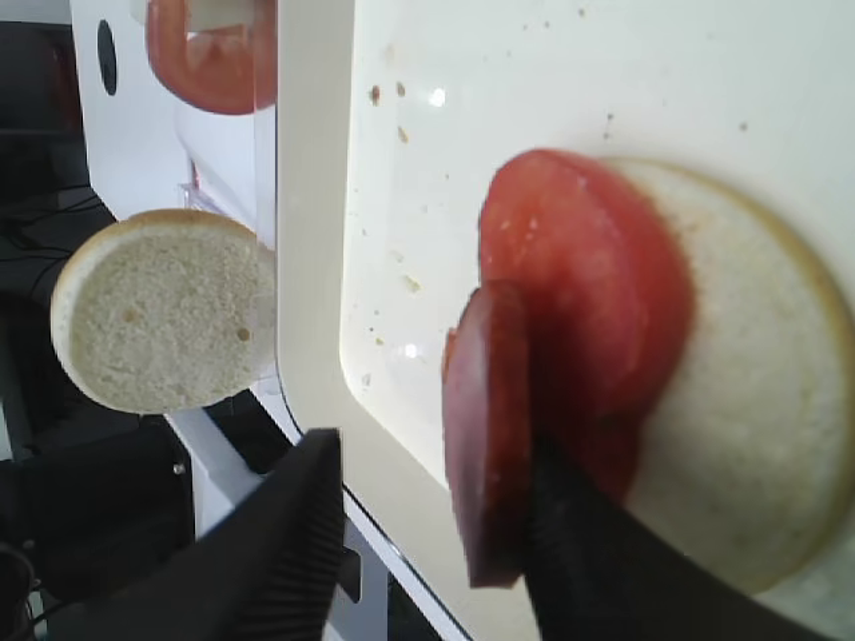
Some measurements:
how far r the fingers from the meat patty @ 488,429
21 millimeters
